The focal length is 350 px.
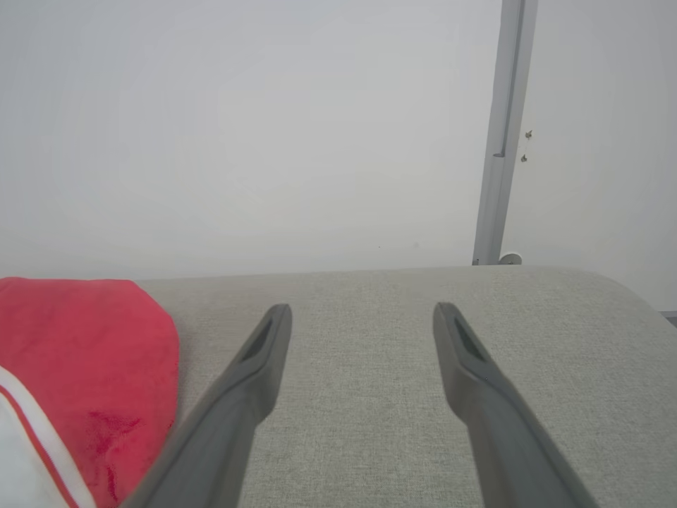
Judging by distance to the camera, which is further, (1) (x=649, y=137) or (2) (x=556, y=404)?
(1) (x=649, y=137)

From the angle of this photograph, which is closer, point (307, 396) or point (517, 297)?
point (307, 396)

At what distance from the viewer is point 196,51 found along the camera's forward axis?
47.5 centimetres

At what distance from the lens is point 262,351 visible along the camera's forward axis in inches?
3.48

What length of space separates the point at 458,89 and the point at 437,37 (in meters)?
0.075

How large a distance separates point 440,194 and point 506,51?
0.723ft

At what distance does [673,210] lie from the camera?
588mm

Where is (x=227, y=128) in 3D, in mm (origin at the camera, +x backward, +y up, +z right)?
(-523, 188, -166)

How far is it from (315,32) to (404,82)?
0.137 metres

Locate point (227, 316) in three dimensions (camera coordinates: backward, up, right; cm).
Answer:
(-37.2, -6.6, -11.7)

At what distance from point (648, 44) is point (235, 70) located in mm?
596

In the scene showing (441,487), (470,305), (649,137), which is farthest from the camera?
(649,137)

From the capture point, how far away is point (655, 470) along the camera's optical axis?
0.678ft

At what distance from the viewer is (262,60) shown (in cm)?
47.7

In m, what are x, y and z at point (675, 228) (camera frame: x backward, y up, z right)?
(-0.606, 0.047, 0.633)

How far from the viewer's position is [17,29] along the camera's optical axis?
465 mm

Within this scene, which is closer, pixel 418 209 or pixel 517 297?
pixel 517 297

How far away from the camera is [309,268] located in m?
0.637

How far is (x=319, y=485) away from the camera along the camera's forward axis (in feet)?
0.716

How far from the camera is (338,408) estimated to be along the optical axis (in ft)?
0.860

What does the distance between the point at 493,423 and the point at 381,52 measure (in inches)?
19.86

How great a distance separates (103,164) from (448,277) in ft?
1.802

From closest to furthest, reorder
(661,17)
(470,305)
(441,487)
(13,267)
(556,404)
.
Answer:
(441,487)
(556,404)
(470,305)
(661,17)
(13,267)
